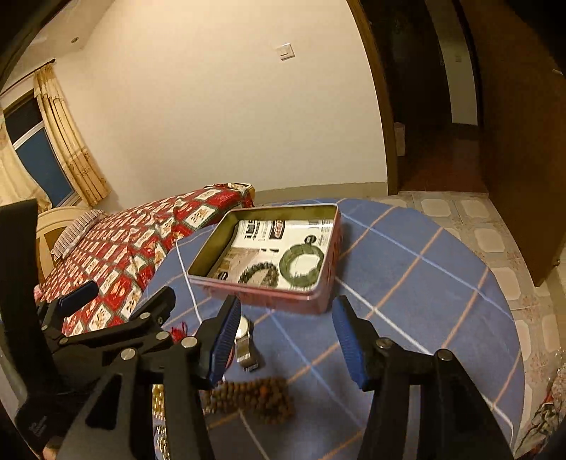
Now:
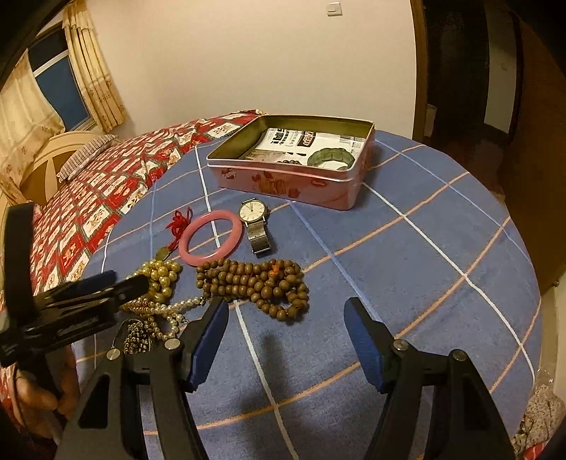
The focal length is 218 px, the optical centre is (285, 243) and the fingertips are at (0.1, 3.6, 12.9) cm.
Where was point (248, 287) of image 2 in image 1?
[246, 403]
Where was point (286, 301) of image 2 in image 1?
[277, 412]
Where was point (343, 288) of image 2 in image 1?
[322, 393]
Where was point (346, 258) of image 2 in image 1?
[323, 367]
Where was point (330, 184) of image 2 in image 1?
[301, 302]
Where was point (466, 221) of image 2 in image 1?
[439, 298]
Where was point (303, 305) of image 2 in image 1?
[292, 413]
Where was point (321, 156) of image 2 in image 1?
[292, 253]
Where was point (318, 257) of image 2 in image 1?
[299, 368]
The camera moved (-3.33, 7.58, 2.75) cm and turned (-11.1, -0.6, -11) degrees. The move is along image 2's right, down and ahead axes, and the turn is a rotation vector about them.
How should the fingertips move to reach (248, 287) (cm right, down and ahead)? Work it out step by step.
Match in image 1: (246, 403)
Lens distortion: too large to triangulate
Depth: about 16.6 cm
Right of the camera = (x - centre x) * depth / focal length = (248 - 285) * 16.6 / 218 = -2.8 cm
Down from the camera = (y - centre y) * depth / focal length = (287 - 243) * 16.6 / 218 = 3.4 cm
From the fingertips = (right, down, depth) - fingertips = (-2.8, 3.4, 16.6) - (0.1, 3.6, 12.9) = (-2.9, -0.2, 3.7) cm
Would closing now pinch that exact spot? no
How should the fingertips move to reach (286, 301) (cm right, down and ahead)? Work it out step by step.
Match in image 1: (277, 412)
Lens distortion: too large to triangulate
Depth: about 16.8 cm
Right of the camera = (x - centre x) * depth / focal length = (286 - 285) * 16.8 / 218 = 0.1 cm
Down from the camera = (y - centre y) * depth / focal length = (301 - 243) * 16.8 / 218 = 4.5 cm
From the fingertips = (right, down, depth) - fingertips = (0.1, 4.5, 16.8) - (0.1, 3.6, 12.9) = (0.0, 0.9, 3.9) cm
Would closing now pinch that exact spot? no
